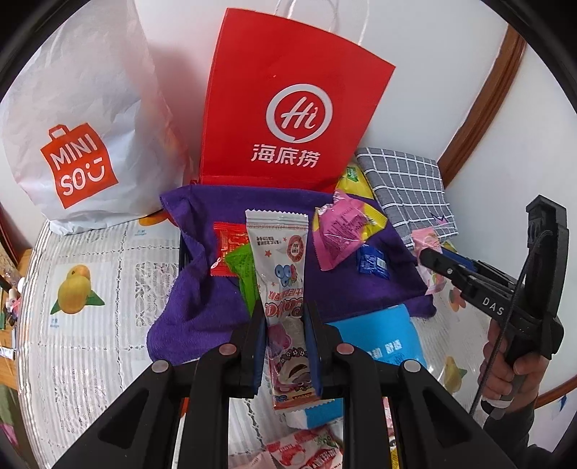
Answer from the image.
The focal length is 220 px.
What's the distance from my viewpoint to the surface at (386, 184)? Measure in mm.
Approximately 402 millimetres.
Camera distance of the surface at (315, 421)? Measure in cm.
13.3 centimetres or so.
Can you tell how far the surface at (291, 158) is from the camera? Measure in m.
It's about 0.292 metres away.
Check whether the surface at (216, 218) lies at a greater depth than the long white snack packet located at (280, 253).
Yes
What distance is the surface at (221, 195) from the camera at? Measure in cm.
Roughly 29.3 centimetres from the viewpoint.
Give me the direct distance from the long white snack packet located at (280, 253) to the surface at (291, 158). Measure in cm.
Just about 22.6 centimetres.
